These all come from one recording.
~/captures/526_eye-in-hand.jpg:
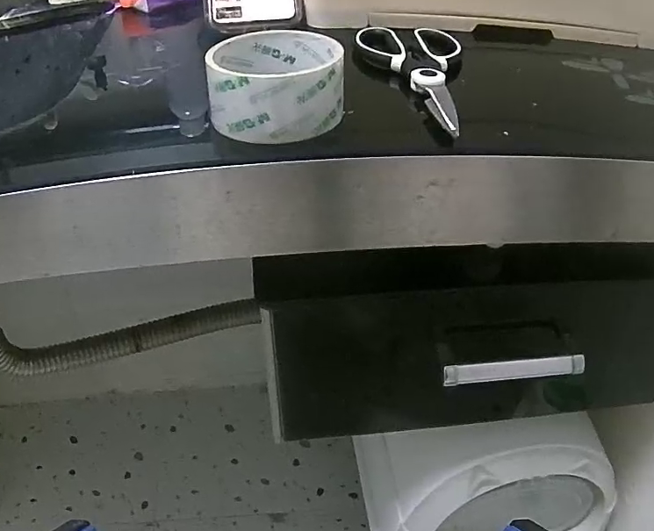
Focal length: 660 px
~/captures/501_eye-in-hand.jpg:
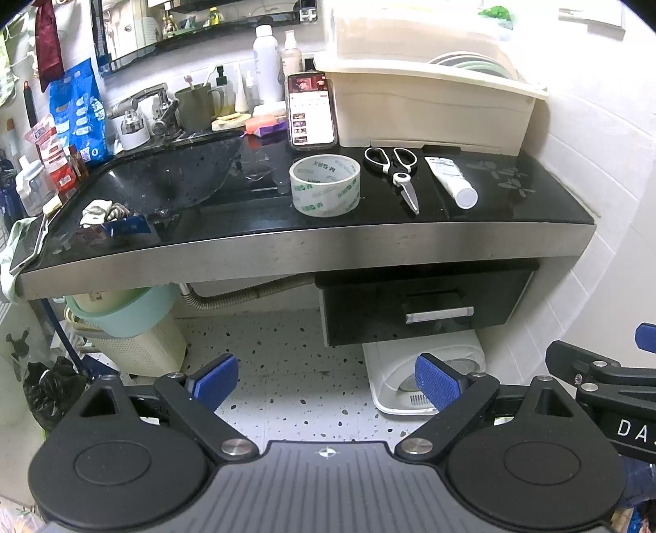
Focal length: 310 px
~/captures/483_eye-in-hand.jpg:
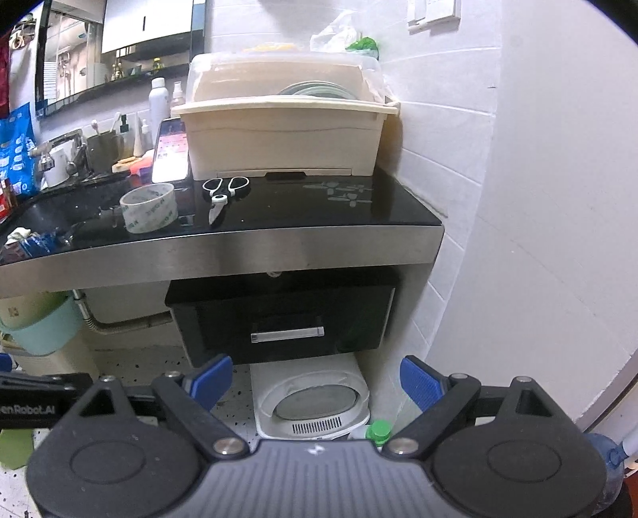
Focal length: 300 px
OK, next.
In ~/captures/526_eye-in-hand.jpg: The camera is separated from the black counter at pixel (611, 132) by 42.2 centimetres.
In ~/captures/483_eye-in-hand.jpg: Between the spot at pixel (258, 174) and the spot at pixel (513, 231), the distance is 45.1 centimetres.
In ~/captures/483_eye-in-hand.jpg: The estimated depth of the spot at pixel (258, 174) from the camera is 53.7 centimetres.
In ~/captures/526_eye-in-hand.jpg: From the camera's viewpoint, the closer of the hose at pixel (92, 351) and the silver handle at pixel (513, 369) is the silver handle.
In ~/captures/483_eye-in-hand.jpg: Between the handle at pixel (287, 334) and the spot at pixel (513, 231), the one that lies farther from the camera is the handle at pixel (287, 334).
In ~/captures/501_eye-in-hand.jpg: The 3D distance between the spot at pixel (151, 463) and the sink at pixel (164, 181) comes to 68.8 centimetres.
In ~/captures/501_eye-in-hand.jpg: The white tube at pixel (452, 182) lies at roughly 36.0 centimetres from the camera.
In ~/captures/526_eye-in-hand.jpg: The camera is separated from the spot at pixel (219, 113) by 38.9 centimetres.
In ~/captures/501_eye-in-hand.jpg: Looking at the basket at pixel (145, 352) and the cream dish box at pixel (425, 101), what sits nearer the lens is the cream dish box.
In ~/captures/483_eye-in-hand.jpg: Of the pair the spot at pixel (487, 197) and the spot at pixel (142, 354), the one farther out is the spot at pixel (142, 354).
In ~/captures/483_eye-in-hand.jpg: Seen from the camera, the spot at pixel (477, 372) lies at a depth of 37.1 centimetres.
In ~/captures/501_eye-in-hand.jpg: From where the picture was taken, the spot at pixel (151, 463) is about 4.8 centimetres away.
